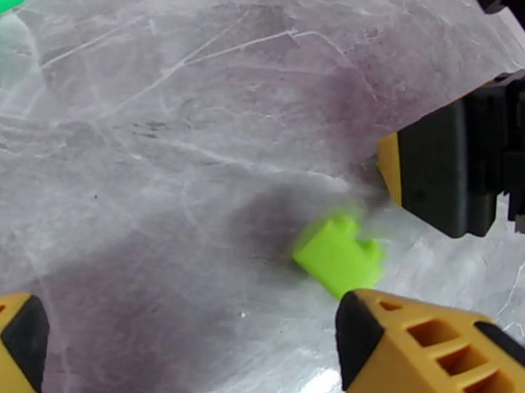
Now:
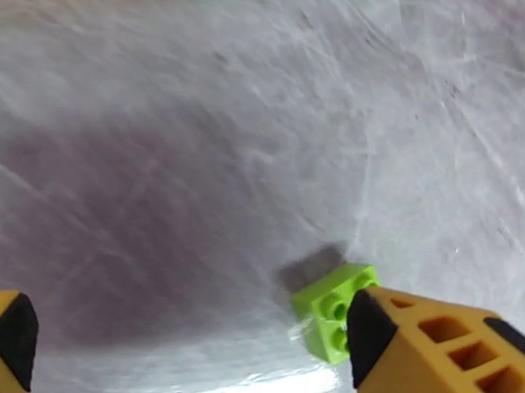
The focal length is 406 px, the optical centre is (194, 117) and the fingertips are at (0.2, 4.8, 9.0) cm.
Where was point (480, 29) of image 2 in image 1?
[187, 22]
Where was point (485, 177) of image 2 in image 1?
[253, 203]
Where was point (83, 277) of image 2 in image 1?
out of view
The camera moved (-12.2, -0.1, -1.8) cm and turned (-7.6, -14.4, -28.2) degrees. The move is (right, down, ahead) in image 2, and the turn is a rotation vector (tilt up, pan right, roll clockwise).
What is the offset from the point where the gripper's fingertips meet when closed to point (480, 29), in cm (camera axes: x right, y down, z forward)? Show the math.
Match in image 1: (187, 22)
Lens distortion: too large to triangulate
Estimated depth ≈ 22.2 cm
Right of the camera ≈ 20.1 cm
Down from the camera ≈ -6.2 cm
From the fingertips = (right, down, depth) - fingertips = (20.1, -6.2, 22.2) - (0.2, 4.8, 9.0) = (19.9, -11.0, 13.2) cm
Is that point where the fingertips would close? no
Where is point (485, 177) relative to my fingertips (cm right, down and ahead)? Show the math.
Match in image 1: (253, 203)
Lens distortion: too large to triangulate
Estimated depth ≈ 19.1 cm
Right of the camera ≈ 17.5 cm
Down from the camera ≈ 3.6 cm
From the fingertips = (right, down, depth) - fingertips = (17.5, 3.6, 19.1) - (0.2, 4.8, 9.0) = (17.3, -1.2, 10.1) cm
Is that point where the fingertips would close? no
